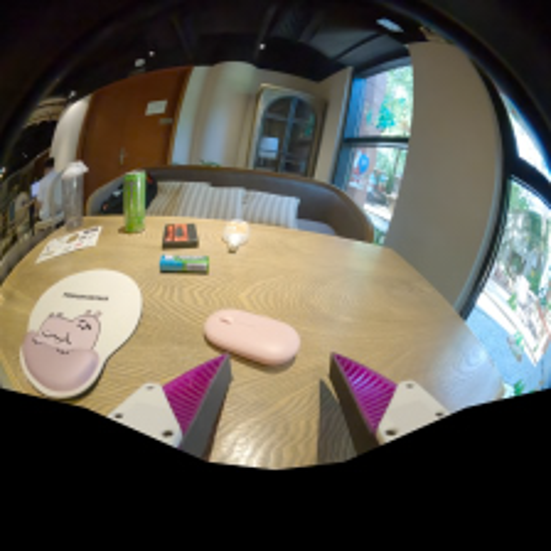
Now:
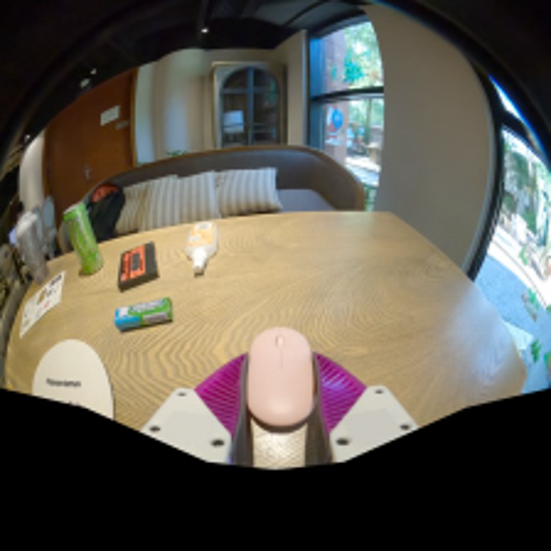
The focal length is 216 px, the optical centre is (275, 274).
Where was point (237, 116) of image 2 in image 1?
[273, 143]
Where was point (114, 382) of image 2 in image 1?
[146, 302]
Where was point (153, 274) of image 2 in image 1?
[195, 242]
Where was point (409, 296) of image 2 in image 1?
[391, 299]
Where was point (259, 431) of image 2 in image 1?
[265, 347]
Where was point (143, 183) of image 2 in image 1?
[178, 182]
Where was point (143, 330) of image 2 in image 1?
[181, 274]
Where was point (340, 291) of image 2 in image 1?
[337, 284]
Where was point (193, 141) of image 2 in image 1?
[227, 156]
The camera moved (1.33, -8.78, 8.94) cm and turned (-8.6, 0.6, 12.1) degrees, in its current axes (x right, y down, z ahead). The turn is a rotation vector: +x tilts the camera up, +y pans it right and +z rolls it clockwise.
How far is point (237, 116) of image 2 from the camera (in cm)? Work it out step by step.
In image 1: (273, 143)
Lens distortion: too large to triangulate
Estimated depth ≈ 180.9 cm
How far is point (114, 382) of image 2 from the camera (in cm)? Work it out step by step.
In image 1: (146, 302)
Lens distortion: too large to triangulate
Estimated depth ≈ 16.6 cm
